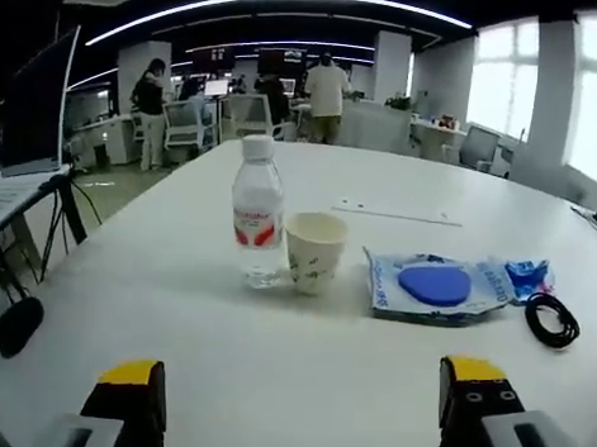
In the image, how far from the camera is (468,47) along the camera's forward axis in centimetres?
318.1

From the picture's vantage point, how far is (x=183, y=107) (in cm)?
253.8

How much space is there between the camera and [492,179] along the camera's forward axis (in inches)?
37.04

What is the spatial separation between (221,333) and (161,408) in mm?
190

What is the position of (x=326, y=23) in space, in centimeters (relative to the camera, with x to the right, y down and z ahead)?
(56.5, -432.0, 453.8)

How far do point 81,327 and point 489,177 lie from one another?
136.7 cm

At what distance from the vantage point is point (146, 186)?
2.633 metres

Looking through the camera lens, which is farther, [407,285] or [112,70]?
[112,70]

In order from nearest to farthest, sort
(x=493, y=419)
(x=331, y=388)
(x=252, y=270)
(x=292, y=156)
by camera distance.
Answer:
(x=493, y=419) → (x=331, y=388) → (x=252, y=270) → (x=292, y=156)

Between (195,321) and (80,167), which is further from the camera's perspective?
(80,167)

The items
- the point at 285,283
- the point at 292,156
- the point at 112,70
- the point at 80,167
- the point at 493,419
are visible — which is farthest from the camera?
the point at 112,70

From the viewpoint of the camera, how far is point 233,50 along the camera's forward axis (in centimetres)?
285.6

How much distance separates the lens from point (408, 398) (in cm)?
19.3

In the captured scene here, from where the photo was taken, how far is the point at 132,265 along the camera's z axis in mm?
343

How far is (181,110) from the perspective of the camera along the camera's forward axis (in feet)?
8.406

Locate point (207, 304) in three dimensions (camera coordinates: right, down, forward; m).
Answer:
(-0.108, 0.094, 0.292)

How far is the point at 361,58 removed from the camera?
5137mm

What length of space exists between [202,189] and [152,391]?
1.894 feet

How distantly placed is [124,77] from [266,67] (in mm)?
3354

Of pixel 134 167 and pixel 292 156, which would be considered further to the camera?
pixel 134 167

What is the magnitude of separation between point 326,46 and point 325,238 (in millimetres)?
6265

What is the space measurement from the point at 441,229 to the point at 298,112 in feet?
9.578

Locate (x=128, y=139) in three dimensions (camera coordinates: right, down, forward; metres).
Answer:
(-2.535, -1.307, 3.295)
